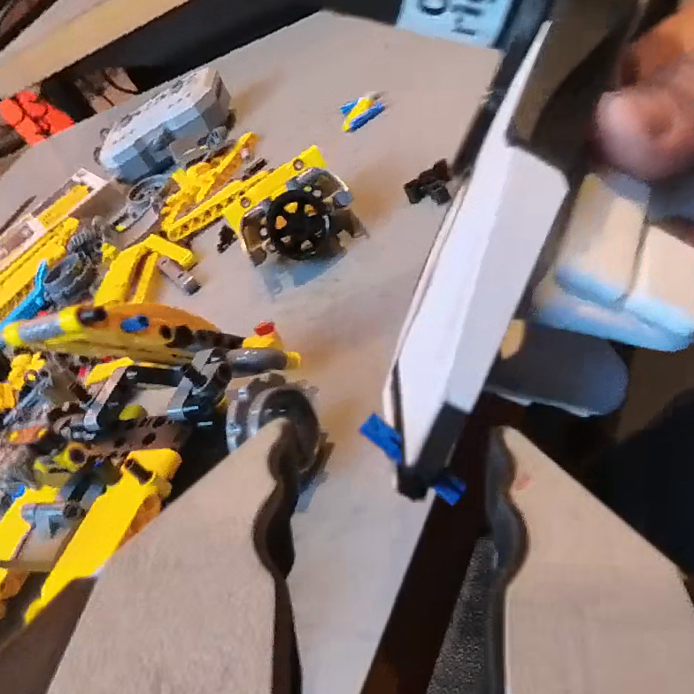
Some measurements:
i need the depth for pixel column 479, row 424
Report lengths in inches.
9.3
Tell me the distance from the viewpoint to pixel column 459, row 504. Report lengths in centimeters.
22.0
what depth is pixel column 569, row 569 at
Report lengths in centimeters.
8.8
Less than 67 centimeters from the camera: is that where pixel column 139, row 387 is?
Yep.
